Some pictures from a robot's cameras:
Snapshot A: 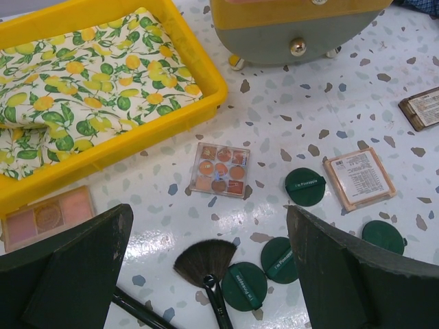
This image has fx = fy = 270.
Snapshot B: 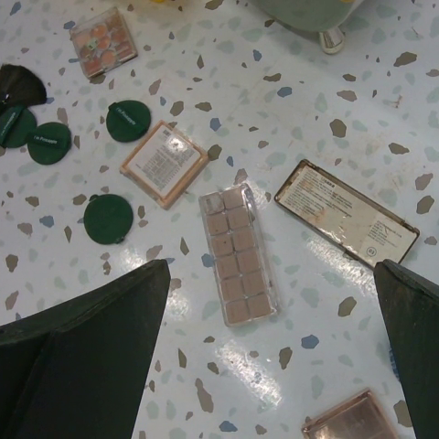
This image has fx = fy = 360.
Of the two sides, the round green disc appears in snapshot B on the left.
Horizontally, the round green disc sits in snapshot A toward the right.
